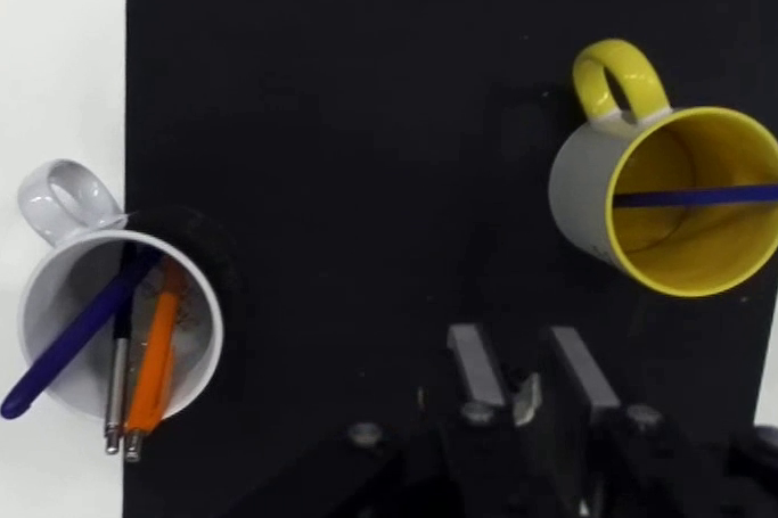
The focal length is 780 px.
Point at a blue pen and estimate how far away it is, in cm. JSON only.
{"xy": [107, 301], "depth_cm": 36.3}
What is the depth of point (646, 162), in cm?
42.3
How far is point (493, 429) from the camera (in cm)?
12.0
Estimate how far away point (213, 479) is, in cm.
46.0
